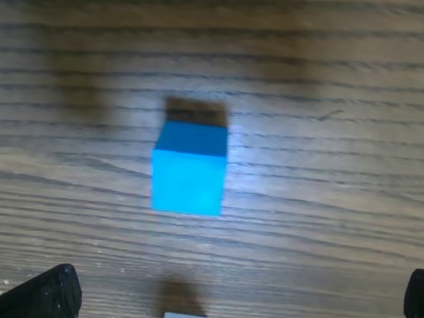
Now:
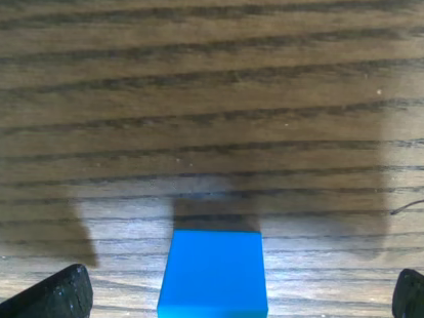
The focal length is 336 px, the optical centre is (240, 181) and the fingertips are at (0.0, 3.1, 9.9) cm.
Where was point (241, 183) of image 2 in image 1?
[216, 84]
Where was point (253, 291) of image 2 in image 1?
[218, 152]
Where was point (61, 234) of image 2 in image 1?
[83, 118]
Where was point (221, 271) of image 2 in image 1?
[198, 140]
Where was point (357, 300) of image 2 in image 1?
[299, 198]
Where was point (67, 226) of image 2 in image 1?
[87, 111]
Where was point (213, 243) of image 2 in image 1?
[193, 128]
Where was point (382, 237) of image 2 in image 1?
[315, 140]
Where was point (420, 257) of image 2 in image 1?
[342, 161]
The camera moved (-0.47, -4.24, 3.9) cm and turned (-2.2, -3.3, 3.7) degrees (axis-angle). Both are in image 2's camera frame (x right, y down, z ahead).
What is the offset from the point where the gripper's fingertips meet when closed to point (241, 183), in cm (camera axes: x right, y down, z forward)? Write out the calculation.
In image 1: (216, 84)
Lens distortion: small
Corrected for the turn = (216, 84) rotated by (2.2, 3.3, -3.7) degrees = (229, 71)
Disparity in y = 71 - 183 = -112 px
Pixels from centre = 71 - 181 = -110 px
Depth = (focal length × move down - pixels from centre × move ahead) / disparity = (336 × (-4.24) - (-110) × 3.9) / (-112) = (-1424.64 - (-429)) / (-112) = -995.64 / (-112) = 8.9 cm
Right of the camera = (x - centre x) × depth / focal length = (241 - 240) × 8.9 / 336 = 0.0 cm
Down from the camera = (y - centre y) × depth / focal length = (183 - 181) × 8.9 / 336 = 0.1 cm
From the fingertips = (right, down, depth) - fingertips = (0.0, 0.1, 8.9) - (0.0, 3.1, 9.9) = (0.0, -3.0, -1.0) cm
Between the fingers? no
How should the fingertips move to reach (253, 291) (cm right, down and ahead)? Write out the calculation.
In image 1: (218, 152)
Lens distortion: small
Corrected for the turn = (218, 152) rotated by (2.2, 3.3, -3.7) degrees = (235, 140)
Disparity in y = 140 - 291 = -151 px
Pixels from centre = 140 - 181 = -41 px
Depth = (focal length × move down - pixels from centre × move ahead) / disparity = (336 × (-4.24) - (-41) × 3.9) / (-151) = (-1424.64 - (-159.9)) / (-151) = -1264.74 / (-151) = 8.4 cm
Right of the camera = (x - centre x) × depth / focal length = (253 - 240) × 8.4 / 336 = 0.3 cm
Down from the camera = (y - centre y) × depth / focal length = (291 - 181) × 8.4 / 336 = 2.8 cm
From the fingertips = (right, down, depth) - fingertips = (0.3, 2.8, 8.4) - (0.0, 3.1, 9.9) = (0.3, -0.3, -1.5) cm
Between the fingers? maybe
